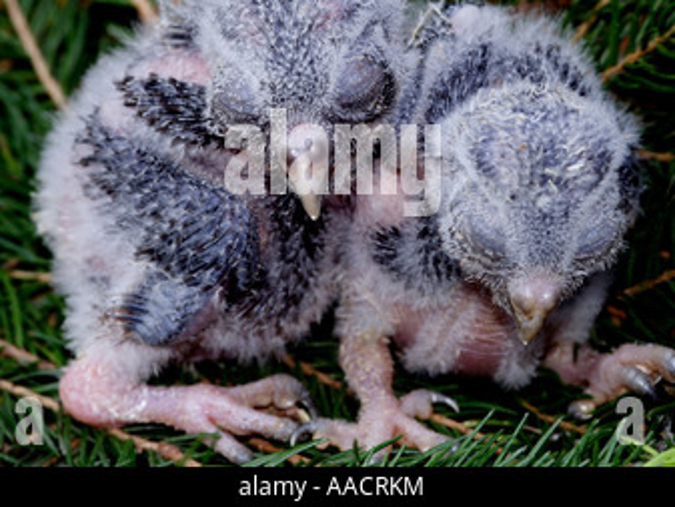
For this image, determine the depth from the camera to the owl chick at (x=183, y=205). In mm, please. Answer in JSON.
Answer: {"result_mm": 288}
